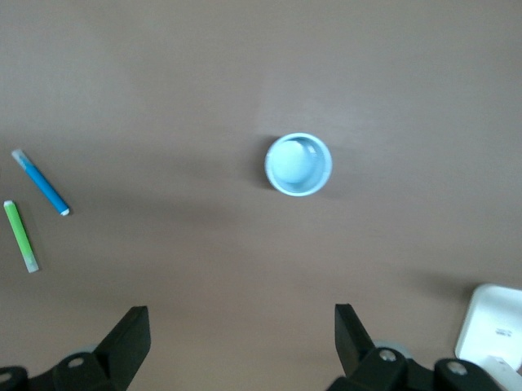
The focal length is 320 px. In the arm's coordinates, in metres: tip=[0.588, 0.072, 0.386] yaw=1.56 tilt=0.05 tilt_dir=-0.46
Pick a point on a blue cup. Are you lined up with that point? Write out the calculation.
Blue cup: at (298, 162)
Spot straight below the gripper: (259, 194)
Error right in the image: about 0.065 m
Error up in the image: about 0.057 m
Image right, in the arm's axes = (cos(yaw), sin(yaw)) = (cos(1.56), sin(1.56)) = (0.011, 1.000)
Image up, in the arm's axes = (-sin(yaw), cos(yaw)) = (-1.000, 0.011)
Move = error right * image right + error up * image up = 0.065 * (0.011, 1.000) + 0.057 * (-1.000, 0.011) = (-0.056, 0.066) m
Goal = tip + move = (0.588, 0.072) + (-0.056, 0.066) = (0.532, 0.138) m
Distance to move = sqrt((-0.056)^2 + 0.066^2) = 0.087 m
Lined up (within 0.02 m)? 0.087 >= 0.02, so no
